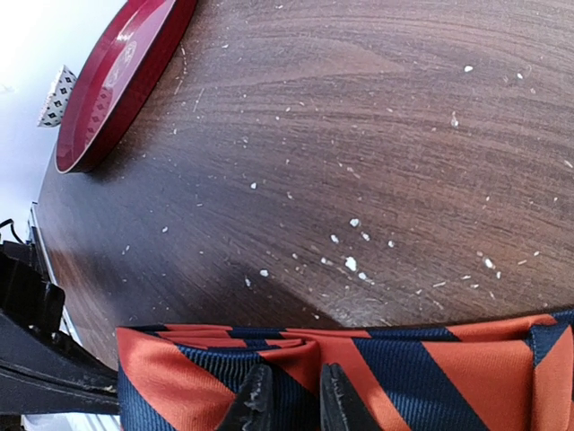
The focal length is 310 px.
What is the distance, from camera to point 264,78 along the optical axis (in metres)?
0.16

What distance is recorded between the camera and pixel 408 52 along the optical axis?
114 mm

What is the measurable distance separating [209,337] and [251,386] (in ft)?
0.12

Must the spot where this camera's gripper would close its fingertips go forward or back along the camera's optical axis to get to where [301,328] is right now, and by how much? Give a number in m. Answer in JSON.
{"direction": "forward", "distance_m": 0.023}

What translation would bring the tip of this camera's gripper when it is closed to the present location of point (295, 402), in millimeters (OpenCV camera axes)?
(0, 5, -8)

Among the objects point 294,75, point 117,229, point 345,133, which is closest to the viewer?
point 345,133

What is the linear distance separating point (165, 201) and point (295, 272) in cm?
10.7

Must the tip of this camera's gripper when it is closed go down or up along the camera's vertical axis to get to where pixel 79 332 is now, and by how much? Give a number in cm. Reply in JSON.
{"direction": "down", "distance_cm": 6.4}

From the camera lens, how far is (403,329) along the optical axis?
0.09 m

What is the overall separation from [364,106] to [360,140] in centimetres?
1.6

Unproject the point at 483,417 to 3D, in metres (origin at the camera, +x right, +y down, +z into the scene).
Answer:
(0.056, 0.060, 0.063)

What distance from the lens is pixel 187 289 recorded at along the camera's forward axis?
15.5 cm

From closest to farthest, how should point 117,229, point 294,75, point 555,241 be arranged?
1. point 555,241
2. point 294,75
3. point 117,229

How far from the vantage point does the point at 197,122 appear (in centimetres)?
18.3

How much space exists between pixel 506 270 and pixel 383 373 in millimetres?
51

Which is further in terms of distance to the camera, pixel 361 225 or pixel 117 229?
pixel 117 229

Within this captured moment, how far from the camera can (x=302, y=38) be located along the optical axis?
15.0cm

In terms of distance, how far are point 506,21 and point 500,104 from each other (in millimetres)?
45

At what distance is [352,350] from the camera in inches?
3.60

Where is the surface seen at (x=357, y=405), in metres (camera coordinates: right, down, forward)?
(0.017, 0.048, 0.065)

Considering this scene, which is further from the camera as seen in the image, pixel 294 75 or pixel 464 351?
pixel 294 75

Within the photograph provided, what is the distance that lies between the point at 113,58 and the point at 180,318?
16.23 inches

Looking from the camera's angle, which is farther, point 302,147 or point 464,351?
point 302,147

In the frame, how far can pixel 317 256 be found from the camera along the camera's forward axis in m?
0.12

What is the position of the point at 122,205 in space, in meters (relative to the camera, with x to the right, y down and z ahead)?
(-0.136, -0.007, 0.219)

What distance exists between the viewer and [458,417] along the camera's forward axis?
0.07m

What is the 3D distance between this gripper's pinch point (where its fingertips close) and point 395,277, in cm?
4.8
